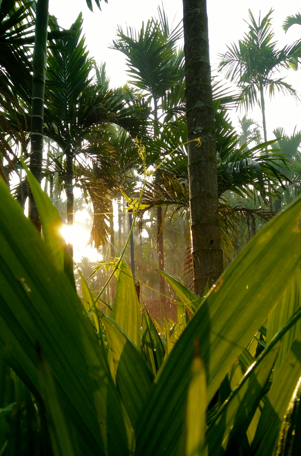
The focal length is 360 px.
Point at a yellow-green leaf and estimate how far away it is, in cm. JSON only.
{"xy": [48, 220], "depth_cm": 50.8}
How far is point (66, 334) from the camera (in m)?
0.48
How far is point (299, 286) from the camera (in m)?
0.57
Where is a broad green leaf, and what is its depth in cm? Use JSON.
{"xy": [128, 369], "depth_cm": 52.0}
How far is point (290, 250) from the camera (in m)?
0.47
